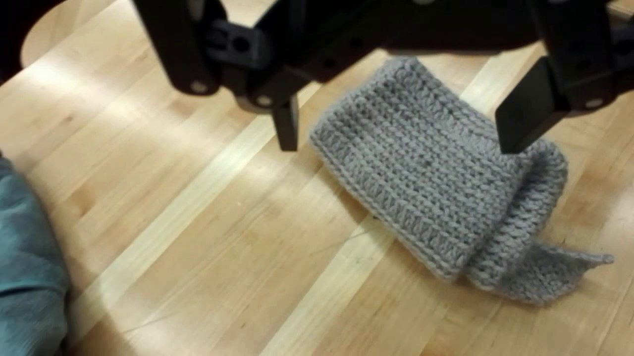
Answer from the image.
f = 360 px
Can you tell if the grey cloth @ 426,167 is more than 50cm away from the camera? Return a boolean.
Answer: False
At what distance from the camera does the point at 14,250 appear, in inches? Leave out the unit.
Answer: 8.6
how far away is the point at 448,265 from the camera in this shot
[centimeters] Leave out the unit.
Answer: 20.0
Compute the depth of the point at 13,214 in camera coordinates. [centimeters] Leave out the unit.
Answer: 23.0
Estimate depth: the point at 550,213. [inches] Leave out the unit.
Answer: 8.2
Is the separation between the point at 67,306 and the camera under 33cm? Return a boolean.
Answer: True
